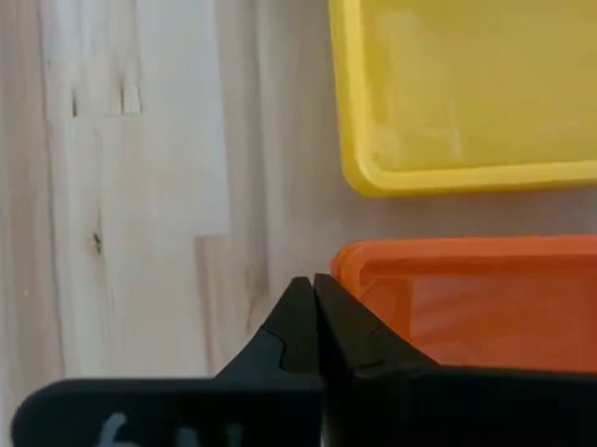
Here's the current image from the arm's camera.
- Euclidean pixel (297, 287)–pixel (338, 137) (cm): 14.6
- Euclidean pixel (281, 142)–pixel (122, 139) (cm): 8.8
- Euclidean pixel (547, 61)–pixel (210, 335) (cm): 24.1
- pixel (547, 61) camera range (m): 0.235
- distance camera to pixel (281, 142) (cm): 22.4
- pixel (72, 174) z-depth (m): 0.213
